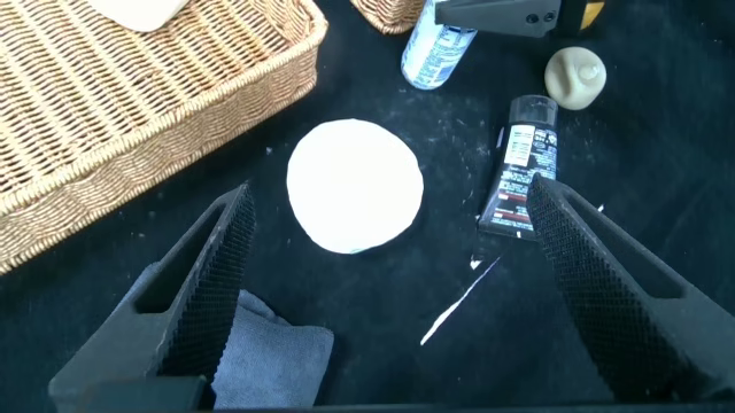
The camera sees the spot at pixel (603, 240) at a depth of 9 cm.
distance from the spot at pixel (177, 155) to the spot at pixel (623, 304) is roughly 28 cm
Measured point to point, the spot at pixel (603, 240) and the spot at pixel (24, 210) are 28 cm apart.
As far as I can tell, the spot at pixel (543, 330) is 31 cm from the camera.
As the crow flies, the spot at pixel (543, 330) to the spot at pixel (705, 30) is 49 cm.
